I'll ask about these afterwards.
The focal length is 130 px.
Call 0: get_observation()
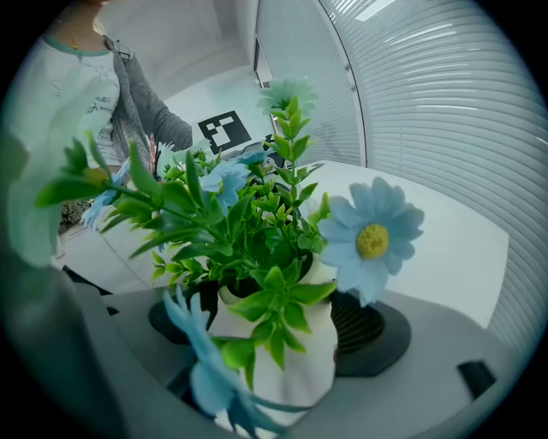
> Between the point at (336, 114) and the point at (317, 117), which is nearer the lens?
The point at (336, 114)
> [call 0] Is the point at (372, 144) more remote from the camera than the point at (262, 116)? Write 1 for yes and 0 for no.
0
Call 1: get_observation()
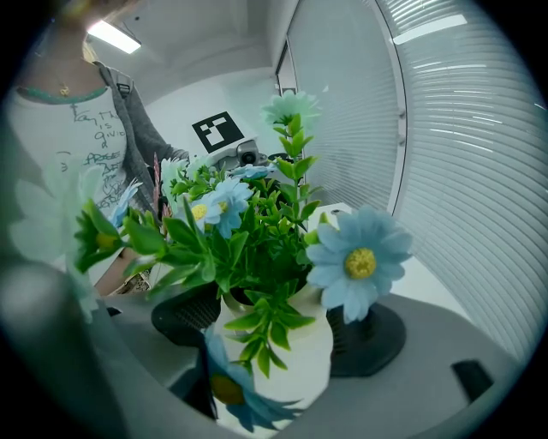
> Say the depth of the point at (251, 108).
1.718 m
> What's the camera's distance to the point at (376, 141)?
0.433 m
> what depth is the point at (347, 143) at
0.631 m
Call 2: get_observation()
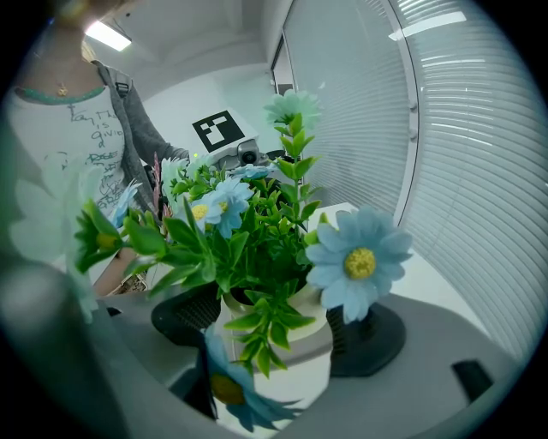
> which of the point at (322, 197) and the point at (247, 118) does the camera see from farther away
The point at (247, 118)
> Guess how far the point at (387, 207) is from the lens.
0.470 m
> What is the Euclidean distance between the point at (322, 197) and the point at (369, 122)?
0.726 m
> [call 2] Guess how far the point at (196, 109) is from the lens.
1.518 m
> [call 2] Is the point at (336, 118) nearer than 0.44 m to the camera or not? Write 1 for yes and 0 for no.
0
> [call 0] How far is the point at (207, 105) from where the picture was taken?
1.685 m
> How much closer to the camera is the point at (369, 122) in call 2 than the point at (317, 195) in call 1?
0.817 m
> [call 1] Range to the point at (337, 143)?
0.715 m
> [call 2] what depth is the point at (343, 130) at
0.605 m
